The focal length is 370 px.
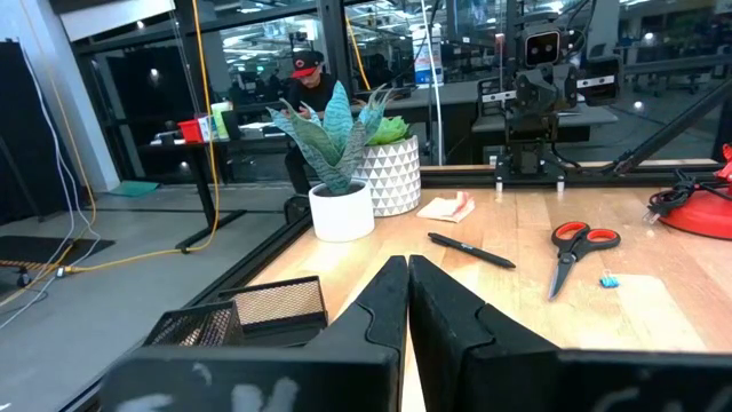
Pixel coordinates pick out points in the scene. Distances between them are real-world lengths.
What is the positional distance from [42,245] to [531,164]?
3.88m

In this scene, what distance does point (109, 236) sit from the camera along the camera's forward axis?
3.19m

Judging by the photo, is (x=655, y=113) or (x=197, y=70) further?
(x=197, y=70)

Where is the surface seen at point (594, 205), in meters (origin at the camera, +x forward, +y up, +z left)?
(0.602, 0.007, -0.368)

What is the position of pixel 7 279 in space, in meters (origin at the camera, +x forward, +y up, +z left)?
(2.501, -0.478, 2.464)

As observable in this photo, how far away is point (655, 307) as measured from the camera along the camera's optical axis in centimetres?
35.8

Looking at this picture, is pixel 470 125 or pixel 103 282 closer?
pixel 470 125

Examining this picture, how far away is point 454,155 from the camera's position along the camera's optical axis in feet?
3.53

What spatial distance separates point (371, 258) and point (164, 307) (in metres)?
1.97

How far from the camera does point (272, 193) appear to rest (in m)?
3.78

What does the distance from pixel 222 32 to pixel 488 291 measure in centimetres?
395.9

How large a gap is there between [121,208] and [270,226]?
206.1 centimetres

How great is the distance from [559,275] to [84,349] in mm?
2178

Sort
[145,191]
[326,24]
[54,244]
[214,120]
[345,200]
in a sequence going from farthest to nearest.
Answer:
[145,191] > [54,244] > [214,120] > [326,24] > [345,200]

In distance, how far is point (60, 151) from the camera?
12.254 ft

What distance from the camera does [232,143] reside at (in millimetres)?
2357

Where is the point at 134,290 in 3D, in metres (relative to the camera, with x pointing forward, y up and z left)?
(2.257, -0.494, 1.444)

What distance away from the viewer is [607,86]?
0.51 metres

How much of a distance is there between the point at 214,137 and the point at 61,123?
2705 mm

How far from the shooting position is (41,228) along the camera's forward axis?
11.433 ft

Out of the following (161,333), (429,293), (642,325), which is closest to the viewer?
(429,293)

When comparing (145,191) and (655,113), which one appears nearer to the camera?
(655,113)

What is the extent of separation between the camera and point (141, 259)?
8.790 feet
